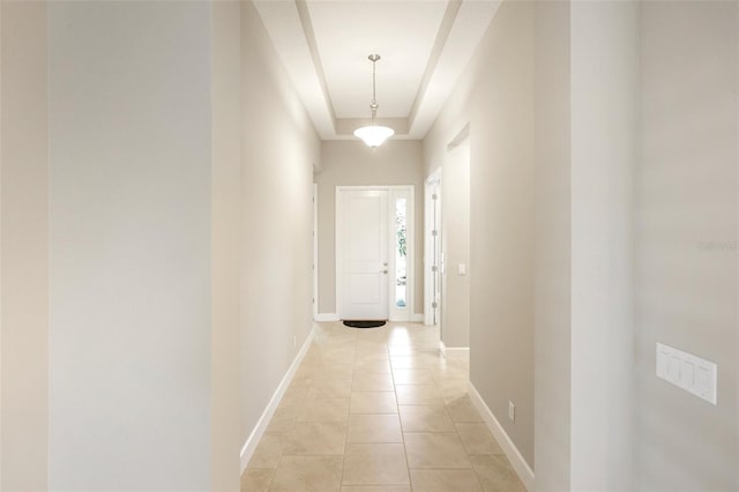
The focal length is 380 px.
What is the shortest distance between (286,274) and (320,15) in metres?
2.21

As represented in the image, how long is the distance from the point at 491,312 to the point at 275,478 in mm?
1776

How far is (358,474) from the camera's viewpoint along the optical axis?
7.26ft

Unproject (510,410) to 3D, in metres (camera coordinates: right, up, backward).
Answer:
(0.89, -1.04, -2.37)

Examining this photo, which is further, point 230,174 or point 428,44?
point 428,44

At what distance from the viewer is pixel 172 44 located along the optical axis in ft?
4.63

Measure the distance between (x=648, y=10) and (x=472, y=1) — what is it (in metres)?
1.50

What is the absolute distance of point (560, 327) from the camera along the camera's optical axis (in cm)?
130

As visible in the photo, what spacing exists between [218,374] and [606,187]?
1.57 m

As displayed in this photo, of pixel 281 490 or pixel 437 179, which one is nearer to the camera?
pixel 281 490

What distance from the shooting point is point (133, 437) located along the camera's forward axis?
144cm

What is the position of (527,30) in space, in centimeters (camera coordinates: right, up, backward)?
(89, 122, -212)

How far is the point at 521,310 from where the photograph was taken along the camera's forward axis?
223 centimetres

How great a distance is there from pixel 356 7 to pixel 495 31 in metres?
1.02

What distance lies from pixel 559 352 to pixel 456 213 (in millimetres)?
3138

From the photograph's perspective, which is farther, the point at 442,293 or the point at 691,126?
the point at 442,293

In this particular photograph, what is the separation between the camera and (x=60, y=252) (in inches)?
56.2

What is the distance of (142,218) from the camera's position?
142 cm

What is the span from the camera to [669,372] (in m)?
1.12

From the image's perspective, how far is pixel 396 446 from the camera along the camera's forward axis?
251 cm

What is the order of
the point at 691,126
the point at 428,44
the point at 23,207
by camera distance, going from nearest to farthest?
the point at 691,126 < the point at 23,207 < the point at 428,44

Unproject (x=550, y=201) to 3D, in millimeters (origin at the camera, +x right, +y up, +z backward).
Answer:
(652, 161, -1359)

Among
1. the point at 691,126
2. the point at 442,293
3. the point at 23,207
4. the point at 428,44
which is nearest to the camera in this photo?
the point at 691,126
